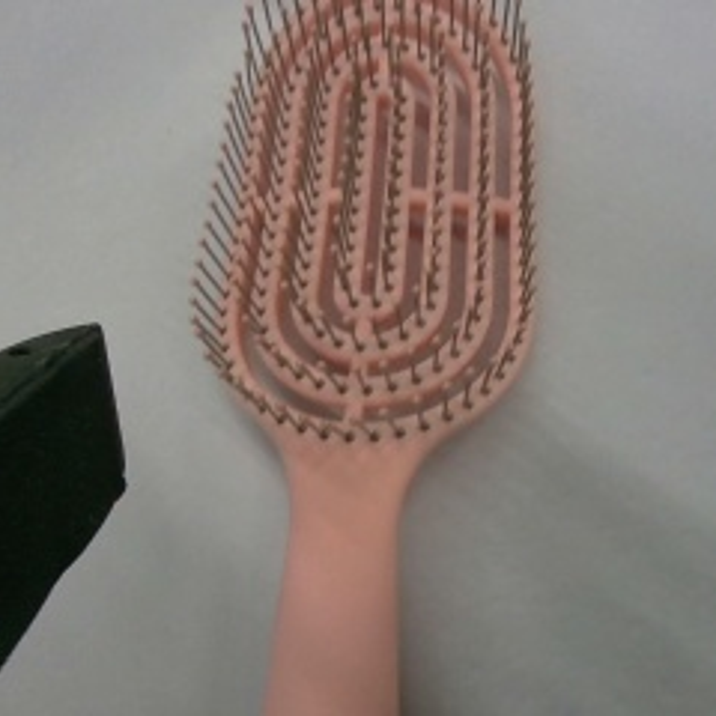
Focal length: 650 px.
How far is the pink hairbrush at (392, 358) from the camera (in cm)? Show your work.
Real size ~ 7.3 cm
Endpoints: (210, 358), (523, 358)
Size in the image = 523 - 210 = 313 px
Depth = focal length * real size / size in the image = 650 * 7.3 / 313 = 15.2 cm
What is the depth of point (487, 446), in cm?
14.3
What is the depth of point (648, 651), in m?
0.128
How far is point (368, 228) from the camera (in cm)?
15.7
